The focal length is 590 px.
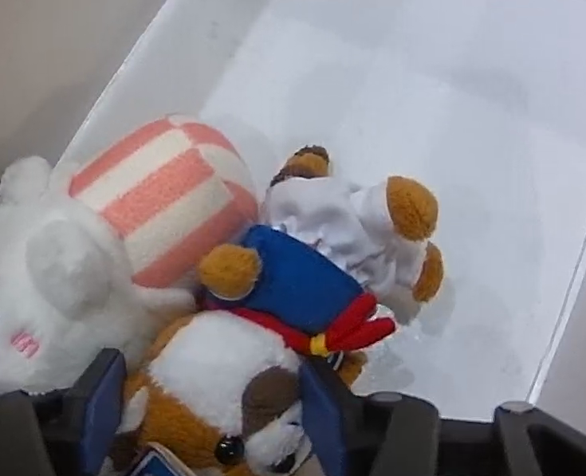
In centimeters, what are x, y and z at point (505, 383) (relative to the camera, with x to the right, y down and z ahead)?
(7.3, 4.9, 19.0)

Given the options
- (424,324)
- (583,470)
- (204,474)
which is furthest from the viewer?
(424,324)

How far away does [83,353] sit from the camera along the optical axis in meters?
0.15

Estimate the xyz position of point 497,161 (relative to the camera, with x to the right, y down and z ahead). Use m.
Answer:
(0.076, -0.028, 0.211)

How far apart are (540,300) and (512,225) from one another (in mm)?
28

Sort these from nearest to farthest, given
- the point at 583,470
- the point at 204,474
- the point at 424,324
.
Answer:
the point at 583,470, the point at 204,474, the point at 424,324

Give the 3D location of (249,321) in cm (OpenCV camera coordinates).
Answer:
(-1.1, 2.1, 15.0)

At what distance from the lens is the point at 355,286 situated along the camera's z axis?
0.16 metres

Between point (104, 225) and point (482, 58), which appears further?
point (482, 58)

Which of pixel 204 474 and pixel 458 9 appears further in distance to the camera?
pixel 458 9

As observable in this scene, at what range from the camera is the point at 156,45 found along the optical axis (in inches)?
8.98

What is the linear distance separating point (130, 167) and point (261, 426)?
80 mm

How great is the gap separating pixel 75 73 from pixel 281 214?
10.1 centimetres

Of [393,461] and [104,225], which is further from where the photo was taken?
[104,225]

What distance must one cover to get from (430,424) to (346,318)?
0.07m

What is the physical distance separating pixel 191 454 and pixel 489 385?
0.344ft

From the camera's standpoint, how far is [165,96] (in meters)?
0.22

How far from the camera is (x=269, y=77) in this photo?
0.22 meters

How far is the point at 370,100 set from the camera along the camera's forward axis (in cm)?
21.8

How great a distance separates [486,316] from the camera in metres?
0.20

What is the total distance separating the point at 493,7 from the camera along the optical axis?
0.747 feet

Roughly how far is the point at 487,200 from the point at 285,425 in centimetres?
11.4

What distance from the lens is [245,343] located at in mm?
145
